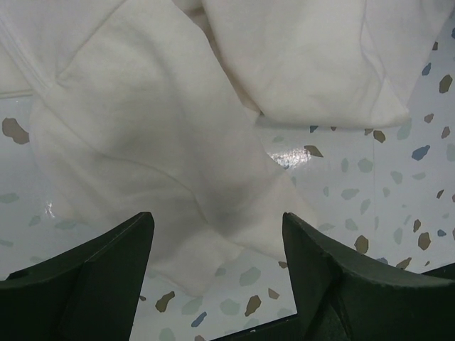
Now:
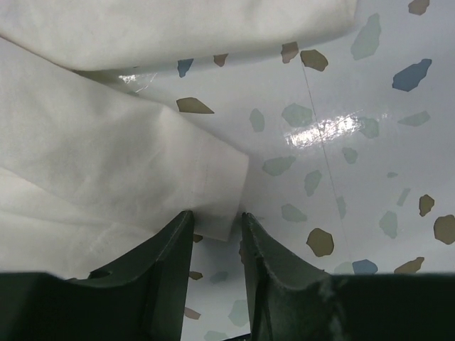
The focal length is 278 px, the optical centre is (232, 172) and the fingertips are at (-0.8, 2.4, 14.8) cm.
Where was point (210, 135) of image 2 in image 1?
[318, 170]
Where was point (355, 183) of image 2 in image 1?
[385, 209]
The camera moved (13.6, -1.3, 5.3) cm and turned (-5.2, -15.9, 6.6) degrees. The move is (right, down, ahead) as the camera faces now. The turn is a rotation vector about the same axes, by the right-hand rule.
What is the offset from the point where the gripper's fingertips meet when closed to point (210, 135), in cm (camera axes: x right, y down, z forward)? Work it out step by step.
Match in image 1: (318, 170)
Lens distortion: small
Without the rotation = (318, 170) rotated by (5.2, 15.9, -6.6) degrees = (411, 126)
Disparity in x = 411 - 210 = 201 px
Pixels from centre = 411 - 232 = 179 px
Depth = (focal length × move right - pixels from centre × move ahead) / disparity = (278 × 13.6 - 179 × 5.3) / 201 = (3780.8 - 948.7) / 201 = 2832.1 / 201 = 14.1 cm
Right of the camera = (x - centre x) × depth / focal length = (210 - 232) × 14.1 / 278 = -1.1 cm
Down from the camera = (y - centre y) × depth / focal length = (135 - 172) × 14.1 / 278 = -1.9 cm
Offset = (right, down, depth) - fingertips = (-1.1, -1.9, 14.1) - (-0.8, 2.4, 14.8) = (-0.3, -4.3, -0.7) cm
Between the fingers? no
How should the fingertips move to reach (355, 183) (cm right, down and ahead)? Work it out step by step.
Match in image 1: (385, 209)
Lens distortion: small
Without the rotation = (385, 209) rotated by (5.2, 15.9, -6.6) degrees = (509, 162)
Disparity in x = 509 - 355 = 154 px
Pixels from centre = 509 - 232 = 277 px
Depth = (focal length × move right - pixels from centre × move ahead) / disparity = (278 × 13.6 - 277 × 5.3) / 154 = (3780.8 - 1468.1) / 154 = 2312.7 / 154 = 15.0 cm
Right of the camera = (x - centre x) × depth / focal length = (355 - 232) × 15.0 / 278 = 6.6 cm
Down from the camera = (y - centre y) × depth / focal length = (183 - 172) × 15.0 / 278 = 0.6 cm
Offset = (right, down, depth) - fingertips = (6.6, 0.6, 15.0) - (-0.8, 2.4, 14.8) = (7.4, -1.8, 0.2) cm
Between the fingers? no
